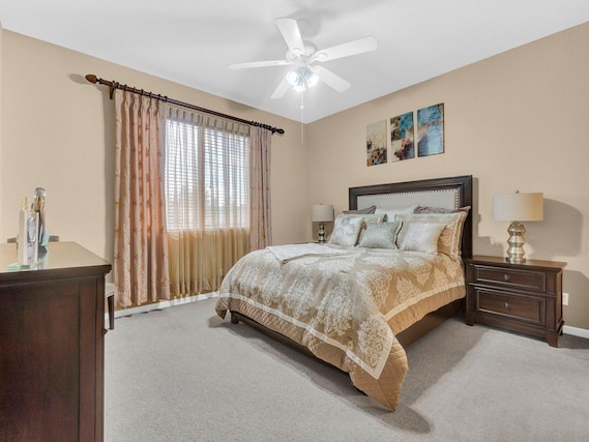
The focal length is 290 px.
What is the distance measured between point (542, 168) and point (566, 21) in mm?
1296

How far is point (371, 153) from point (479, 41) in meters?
1.72

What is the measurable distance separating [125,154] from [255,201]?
1812mm

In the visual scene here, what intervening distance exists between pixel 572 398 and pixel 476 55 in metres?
3.20

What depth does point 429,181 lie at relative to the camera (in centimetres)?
368

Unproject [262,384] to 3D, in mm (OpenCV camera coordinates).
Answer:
(-215, 1066, 1875)

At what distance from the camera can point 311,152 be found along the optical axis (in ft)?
17.1

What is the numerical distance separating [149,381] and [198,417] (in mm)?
545

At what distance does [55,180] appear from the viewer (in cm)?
275

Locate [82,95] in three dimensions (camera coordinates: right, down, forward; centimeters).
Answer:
(-222, -131, 290)

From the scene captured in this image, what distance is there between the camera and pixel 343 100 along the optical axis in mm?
4334

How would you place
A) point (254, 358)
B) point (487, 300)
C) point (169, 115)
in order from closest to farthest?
point (254, 358), point (487, 300), point (169, 115)

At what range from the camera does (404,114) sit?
3936 millimetres

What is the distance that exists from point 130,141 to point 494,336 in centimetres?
409

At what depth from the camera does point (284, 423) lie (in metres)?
1.53

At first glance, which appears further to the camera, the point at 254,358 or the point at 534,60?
the point at 534,60

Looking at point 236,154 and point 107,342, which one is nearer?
point 107,342

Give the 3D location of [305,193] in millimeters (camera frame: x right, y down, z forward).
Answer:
(191, -511, 5255)

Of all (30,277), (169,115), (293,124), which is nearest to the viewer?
(30,277)

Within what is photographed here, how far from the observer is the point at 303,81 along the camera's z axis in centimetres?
287

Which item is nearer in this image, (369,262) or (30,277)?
(30,277)

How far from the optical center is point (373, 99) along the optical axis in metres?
4.27

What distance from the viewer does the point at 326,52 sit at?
96.4 inches
